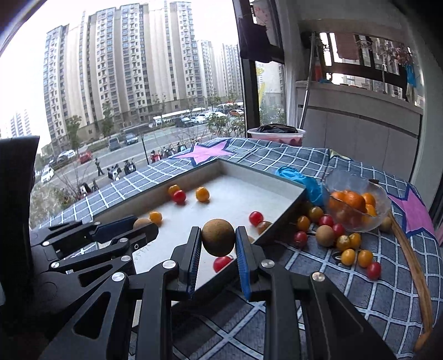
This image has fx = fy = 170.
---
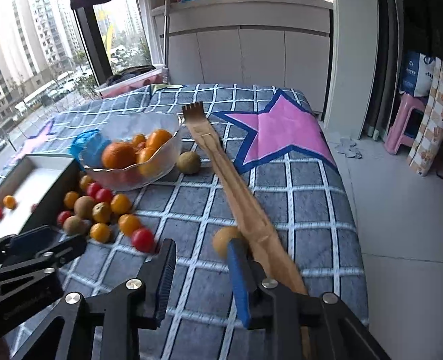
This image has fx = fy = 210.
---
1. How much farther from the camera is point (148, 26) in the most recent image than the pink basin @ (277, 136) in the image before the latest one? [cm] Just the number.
23.2
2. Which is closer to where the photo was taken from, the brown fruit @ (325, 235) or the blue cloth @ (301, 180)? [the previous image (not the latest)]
brown fruit
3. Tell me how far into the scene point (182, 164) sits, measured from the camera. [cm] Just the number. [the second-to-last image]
46.5
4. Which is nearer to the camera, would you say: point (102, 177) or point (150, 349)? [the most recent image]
point (150, 349)
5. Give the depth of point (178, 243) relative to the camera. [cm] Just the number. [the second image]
17.0
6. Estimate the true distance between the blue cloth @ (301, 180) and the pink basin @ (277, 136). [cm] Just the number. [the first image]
73.2
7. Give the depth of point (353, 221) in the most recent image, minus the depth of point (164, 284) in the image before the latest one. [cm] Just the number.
10.2
